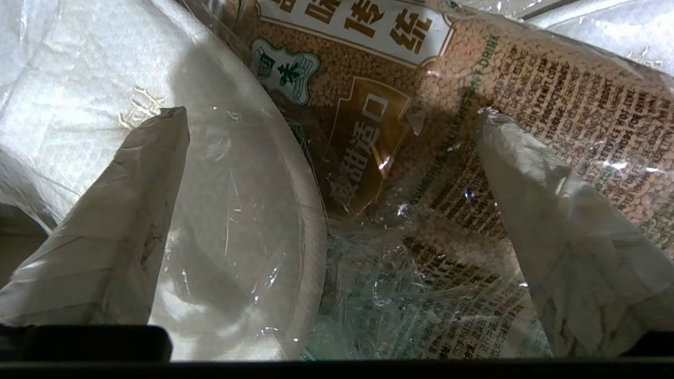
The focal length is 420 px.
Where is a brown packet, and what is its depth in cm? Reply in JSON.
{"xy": [382, 62], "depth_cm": 15.9}
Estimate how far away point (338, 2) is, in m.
0.167
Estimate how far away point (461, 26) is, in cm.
15.4
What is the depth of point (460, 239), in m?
0.161
